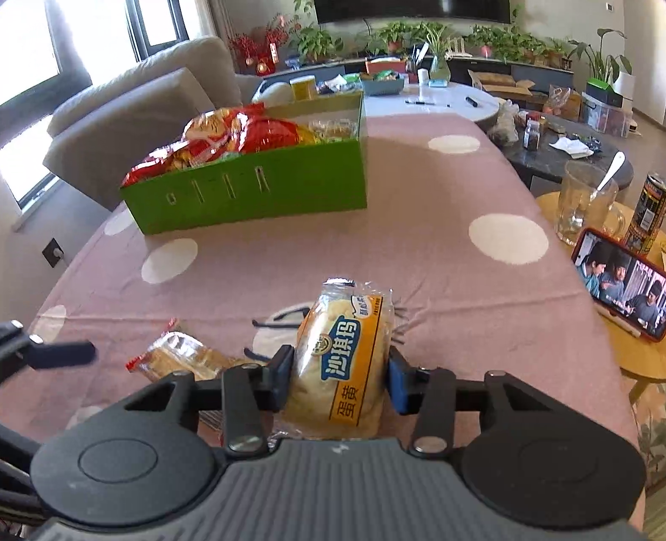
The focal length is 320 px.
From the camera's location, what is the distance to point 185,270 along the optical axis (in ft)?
0.896

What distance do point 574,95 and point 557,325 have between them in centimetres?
276.3

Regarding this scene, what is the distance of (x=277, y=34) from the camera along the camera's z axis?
6.265 ft

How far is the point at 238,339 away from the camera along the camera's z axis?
0.672ft

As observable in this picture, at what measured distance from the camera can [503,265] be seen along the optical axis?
0.209 m

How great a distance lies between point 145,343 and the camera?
21.5 centimetres

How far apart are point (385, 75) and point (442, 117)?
791mm

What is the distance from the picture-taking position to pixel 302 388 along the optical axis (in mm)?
111

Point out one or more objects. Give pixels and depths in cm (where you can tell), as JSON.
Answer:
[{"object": "yellow pastry packet", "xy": [342, 359], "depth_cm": 11.4}, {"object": "grey sofa", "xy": [135, 109], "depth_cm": 51.2}, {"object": "stand", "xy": [617, 320]}, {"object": "spoon", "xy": [611, 169]}, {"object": "can", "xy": [650, 211]}, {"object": "green box", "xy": [258, 194], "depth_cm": 28.5}]

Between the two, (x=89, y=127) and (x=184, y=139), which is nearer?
(x=184, y=139)

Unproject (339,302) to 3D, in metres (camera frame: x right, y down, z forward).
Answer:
(0.003, 0.013, 0.129)

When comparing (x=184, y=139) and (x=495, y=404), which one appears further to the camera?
(x=184, y=139)

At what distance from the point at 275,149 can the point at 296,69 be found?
2358mm

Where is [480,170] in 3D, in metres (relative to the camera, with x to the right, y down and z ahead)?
(0.163, -0.111, 0.309)

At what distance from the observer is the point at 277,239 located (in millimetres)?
278

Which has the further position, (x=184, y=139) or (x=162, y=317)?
(x=184, y=139)

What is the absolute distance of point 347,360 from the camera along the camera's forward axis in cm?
11.4

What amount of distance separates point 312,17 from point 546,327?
2.712m
